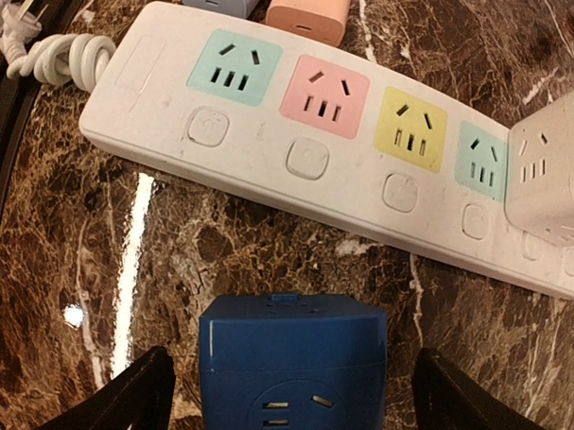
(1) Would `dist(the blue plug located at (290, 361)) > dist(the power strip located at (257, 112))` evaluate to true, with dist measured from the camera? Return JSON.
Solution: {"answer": "no"}
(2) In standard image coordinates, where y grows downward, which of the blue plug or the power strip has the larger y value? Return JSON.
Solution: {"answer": "the blue plug"}
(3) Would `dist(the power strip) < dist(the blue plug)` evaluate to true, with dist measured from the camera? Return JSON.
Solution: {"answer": "no"}
